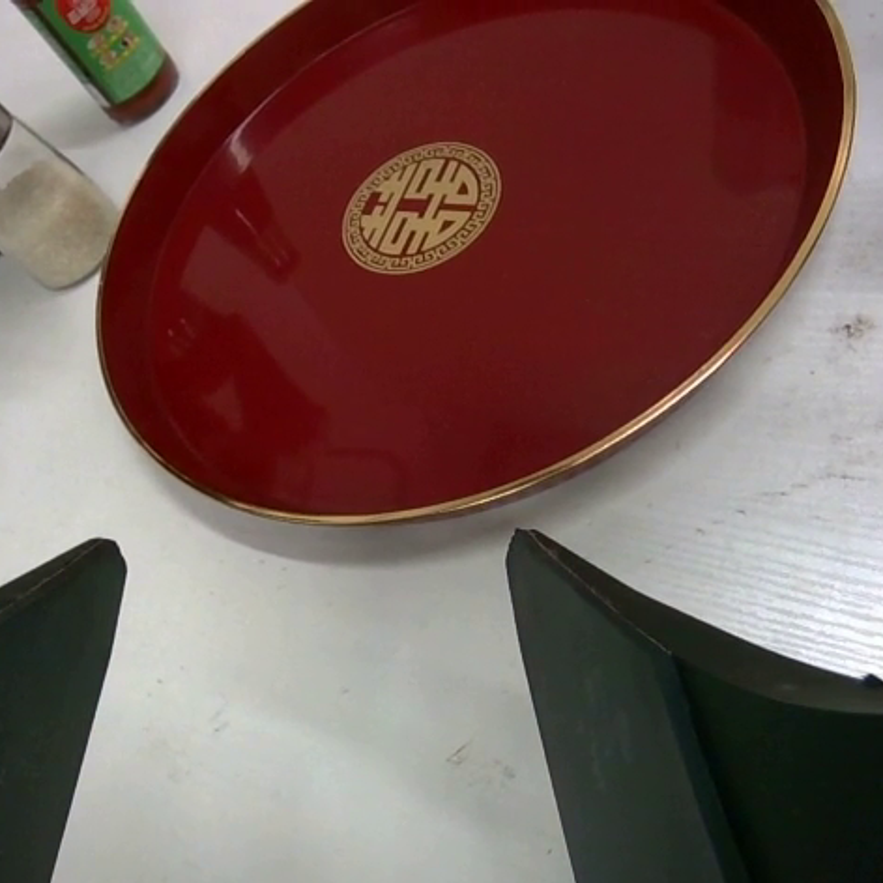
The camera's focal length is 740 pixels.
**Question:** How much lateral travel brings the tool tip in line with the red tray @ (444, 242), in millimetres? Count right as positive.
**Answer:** +49

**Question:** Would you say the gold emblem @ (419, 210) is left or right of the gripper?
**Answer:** right

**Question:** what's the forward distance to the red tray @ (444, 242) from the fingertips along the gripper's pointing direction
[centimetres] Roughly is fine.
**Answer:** 17

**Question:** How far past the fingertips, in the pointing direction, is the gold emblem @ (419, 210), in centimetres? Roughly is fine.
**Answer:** 20

